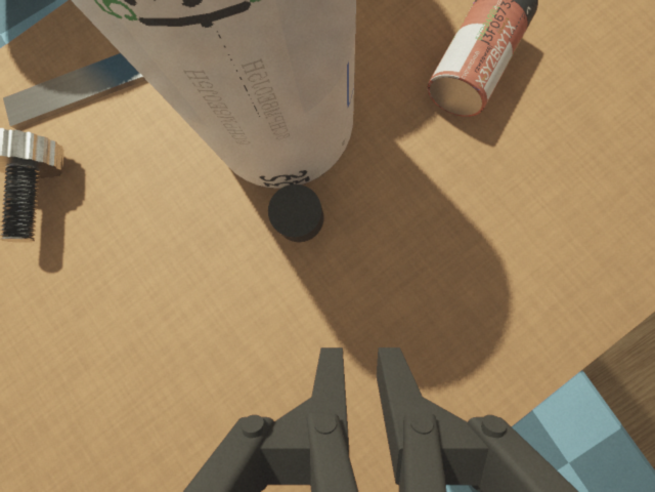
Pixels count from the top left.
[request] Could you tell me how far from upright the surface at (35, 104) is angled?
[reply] approximately 90°
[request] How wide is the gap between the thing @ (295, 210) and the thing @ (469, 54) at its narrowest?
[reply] approximately 7 cm
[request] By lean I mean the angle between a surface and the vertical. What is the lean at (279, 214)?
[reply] approximately 90°
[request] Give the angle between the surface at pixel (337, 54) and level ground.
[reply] approximately 90°
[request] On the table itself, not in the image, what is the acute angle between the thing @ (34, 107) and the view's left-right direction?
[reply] approximately 20°
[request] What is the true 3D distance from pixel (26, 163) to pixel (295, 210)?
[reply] approximately 12 cm
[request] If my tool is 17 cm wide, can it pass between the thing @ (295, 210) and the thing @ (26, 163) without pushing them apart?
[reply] no
